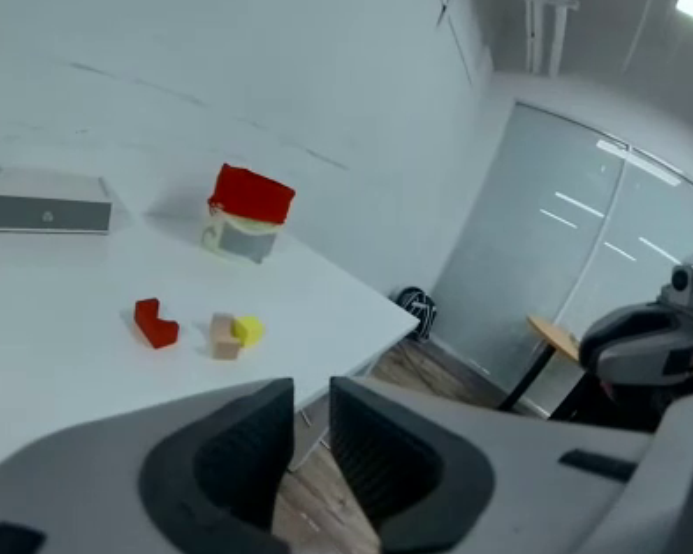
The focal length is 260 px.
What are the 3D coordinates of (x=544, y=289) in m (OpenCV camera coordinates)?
(1.722, 0.135, 2.078)

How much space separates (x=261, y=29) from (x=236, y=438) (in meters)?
0.83

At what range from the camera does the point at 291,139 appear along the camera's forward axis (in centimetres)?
78.5

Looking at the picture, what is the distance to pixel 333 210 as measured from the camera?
1.17 m

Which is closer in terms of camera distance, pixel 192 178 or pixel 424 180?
pixel 192 178

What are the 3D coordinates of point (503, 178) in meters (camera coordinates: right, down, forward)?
(1.440, -0.855, 2.151)

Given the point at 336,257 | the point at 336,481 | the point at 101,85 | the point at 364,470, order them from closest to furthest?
the point at 364,470, the point at 101,85, the point at 336,481, the point at 336,257

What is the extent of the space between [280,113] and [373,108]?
50.1 centimetres

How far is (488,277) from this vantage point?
233.8 centimetres

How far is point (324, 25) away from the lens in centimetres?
62.0

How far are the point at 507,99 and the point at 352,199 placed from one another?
208.2 centimetres

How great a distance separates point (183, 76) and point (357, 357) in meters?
0.70

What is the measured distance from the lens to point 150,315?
263 mm

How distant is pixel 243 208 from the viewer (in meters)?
0.50

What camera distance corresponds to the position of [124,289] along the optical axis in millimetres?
306

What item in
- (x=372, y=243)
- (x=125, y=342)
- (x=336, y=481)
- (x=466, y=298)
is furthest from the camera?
(x=466, y=298)

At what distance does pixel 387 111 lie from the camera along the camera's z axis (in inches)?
43.11

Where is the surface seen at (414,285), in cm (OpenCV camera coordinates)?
(68.0, 9.3, 265.7)

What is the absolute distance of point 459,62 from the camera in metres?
1.40

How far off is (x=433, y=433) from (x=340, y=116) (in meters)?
1.05

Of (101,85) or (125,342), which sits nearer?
(125,342)

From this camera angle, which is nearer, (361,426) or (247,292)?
(361,426)

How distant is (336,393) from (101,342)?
29.1 cm
